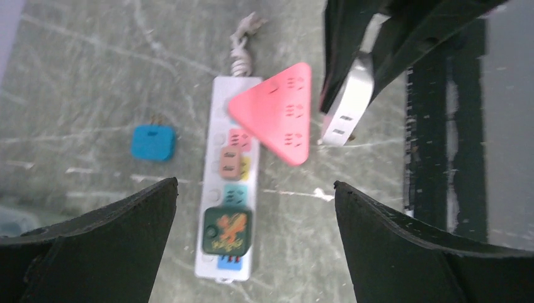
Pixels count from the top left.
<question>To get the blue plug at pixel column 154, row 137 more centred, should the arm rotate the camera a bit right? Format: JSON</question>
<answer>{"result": "no"}</answer>
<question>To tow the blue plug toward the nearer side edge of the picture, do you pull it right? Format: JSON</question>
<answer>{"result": "no"}</answer>
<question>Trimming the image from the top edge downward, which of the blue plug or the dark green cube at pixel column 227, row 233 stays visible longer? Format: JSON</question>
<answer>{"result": "the dark green cube"}</answer>
